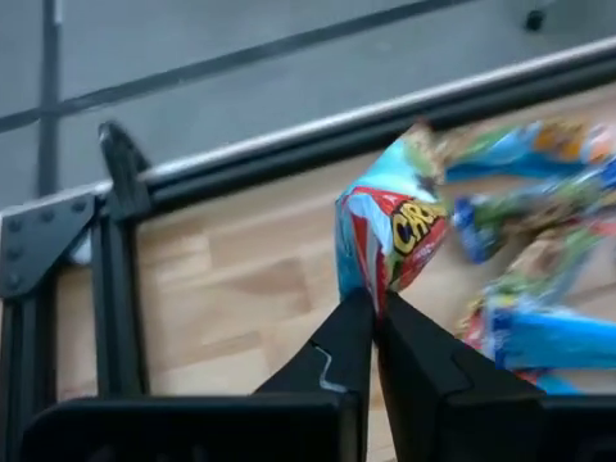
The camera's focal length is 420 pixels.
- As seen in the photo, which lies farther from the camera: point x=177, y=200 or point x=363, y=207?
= point x=177, y=200
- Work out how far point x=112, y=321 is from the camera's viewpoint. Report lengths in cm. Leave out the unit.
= 24.7
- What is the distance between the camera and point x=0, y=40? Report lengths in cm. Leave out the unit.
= 180.8
